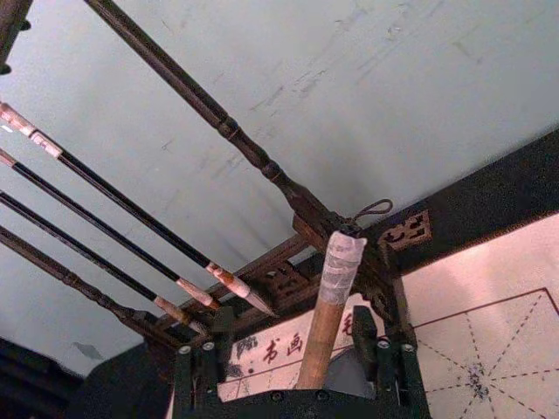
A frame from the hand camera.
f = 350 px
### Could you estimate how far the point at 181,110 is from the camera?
34.5 cm.

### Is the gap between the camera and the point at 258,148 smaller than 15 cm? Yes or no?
no

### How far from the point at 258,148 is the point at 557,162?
Roughly 24.0 cm in a straight line.

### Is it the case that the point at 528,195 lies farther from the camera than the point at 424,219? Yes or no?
no

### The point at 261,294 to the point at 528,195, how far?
Best guess: 23.6 cm.

